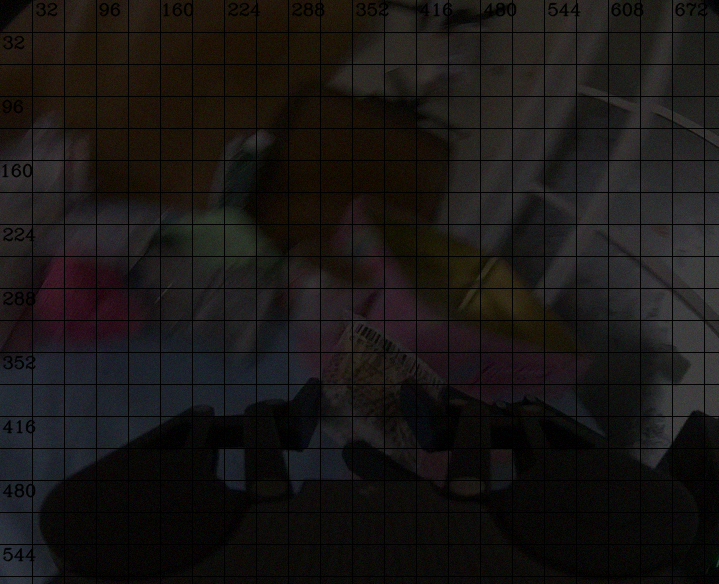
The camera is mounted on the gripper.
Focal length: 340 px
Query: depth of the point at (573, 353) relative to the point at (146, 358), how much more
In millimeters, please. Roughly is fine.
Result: About 209mm.
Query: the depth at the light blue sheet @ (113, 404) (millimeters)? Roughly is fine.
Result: About 144mm.
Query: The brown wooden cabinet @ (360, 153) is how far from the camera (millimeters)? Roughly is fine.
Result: About 490mm.
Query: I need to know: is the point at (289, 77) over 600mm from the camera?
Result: No.
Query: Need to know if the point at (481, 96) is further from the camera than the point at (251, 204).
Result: Yes.
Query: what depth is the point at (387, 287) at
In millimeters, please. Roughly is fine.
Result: About 294mm.
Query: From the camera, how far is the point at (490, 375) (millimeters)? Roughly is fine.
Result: About 304mm.
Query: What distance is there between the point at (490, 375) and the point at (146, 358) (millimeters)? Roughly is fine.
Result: About 291mm.
